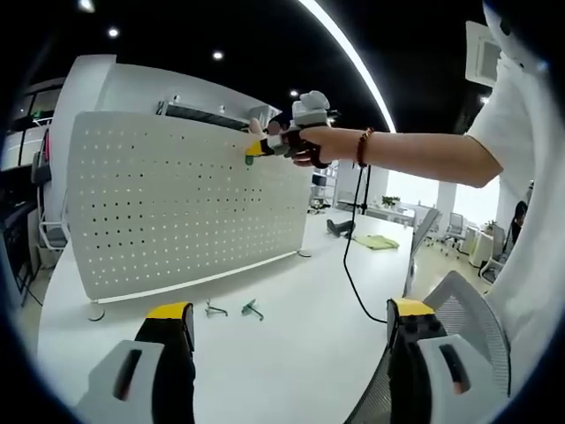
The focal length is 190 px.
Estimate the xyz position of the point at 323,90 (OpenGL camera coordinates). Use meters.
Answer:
(0.730, 2.511, -3.057)

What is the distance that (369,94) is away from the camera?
2.845 meters

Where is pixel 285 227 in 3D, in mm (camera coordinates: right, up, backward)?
(-5, -37, -625)

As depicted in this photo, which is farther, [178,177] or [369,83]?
[369,83]

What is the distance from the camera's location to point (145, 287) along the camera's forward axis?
0.973 ft

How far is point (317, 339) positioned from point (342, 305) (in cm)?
13.7

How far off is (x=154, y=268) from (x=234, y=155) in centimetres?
31.3

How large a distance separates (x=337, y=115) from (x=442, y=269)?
3642 mm

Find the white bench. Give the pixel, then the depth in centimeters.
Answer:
(291,310), 36.9 centimeters

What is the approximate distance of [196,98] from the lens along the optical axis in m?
2.227

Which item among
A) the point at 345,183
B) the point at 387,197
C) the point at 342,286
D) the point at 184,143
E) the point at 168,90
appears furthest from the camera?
the point at 345,183

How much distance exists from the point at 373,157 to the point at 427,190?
578.2 centimetres

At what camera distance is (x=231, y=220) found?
0.451 metres

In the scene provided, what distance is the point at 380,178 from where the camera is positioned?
16.887 feet

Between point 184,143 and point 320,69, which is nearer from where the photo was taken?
point 184,143

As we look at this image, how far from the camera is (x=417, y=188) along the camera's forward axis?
4.538 m

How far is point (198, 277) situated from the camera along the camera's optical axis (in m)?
0.404

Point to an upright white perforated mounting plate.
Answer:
[168, 203]

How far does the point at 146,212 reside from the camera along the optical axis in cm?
28.3
